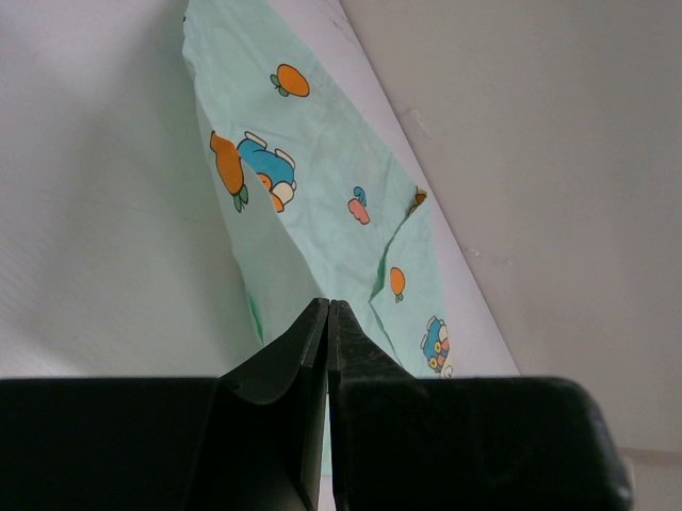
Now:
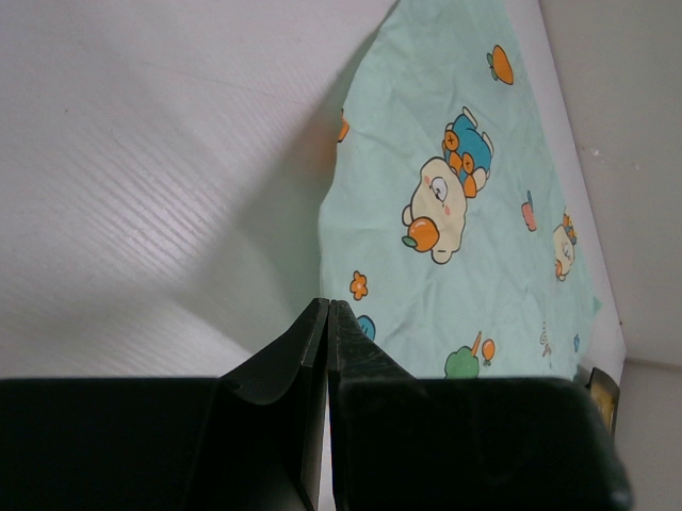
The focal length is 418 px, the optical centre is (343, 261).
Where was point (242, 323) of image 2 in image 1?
hidden
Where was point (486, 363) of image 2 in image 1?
hidden
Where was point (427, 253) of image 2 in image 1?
hidden
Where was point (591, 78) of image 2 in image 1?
[457, 194]
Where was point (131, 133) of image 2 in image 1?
[34, 240]
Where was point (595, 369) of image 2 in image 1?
hidden
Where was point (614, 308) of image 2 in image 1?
hidden
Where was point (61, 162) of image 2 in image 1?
out of view
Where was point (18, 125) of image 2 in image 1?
out of view
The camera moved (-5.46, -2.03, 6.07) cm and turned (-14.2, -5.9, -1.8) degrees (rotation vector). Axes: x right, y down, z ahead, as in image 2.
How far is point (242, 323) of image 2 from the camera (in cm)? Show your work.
Same point in image 1: hidden, so can't triangulate
Depth ≈ 19.3 cm
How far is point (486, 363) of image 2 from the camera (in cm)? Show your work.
Same point in image 1: hidden, so can't triangulate
Depth ≈ 37.6 cm
